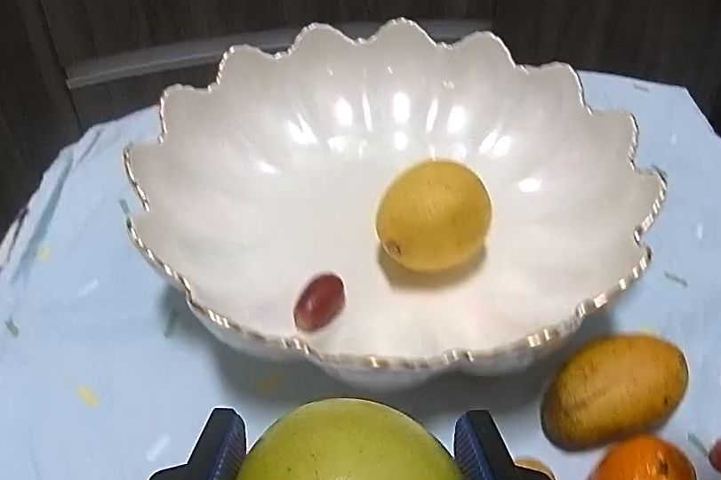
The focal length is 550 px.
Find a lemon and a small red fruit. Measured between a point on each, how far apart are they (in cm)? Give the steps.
Lemon: at (432, 219), depth ≈ 25.6 cm
Small red fruit: at (323, 299), depth ≈ 26.2 cm
Difference in the image plane ≈ 6.5 cm
Depth difference = 26.2 - 25.6 = 0.6 cm
Distance = √(difference in the image plane² + depth difference²) = √(6.5² + 0.6²) = 6.5 cm
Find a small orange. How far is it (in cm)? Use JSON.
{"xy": [644, 479], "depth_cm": 18.1}
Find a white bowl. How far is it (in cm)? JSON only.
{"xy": [264, 174], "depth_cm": 34.1}
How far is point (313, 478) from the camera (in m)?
0.091
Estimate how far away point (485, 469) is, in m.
0.092
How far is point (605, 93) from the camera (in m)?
0.426
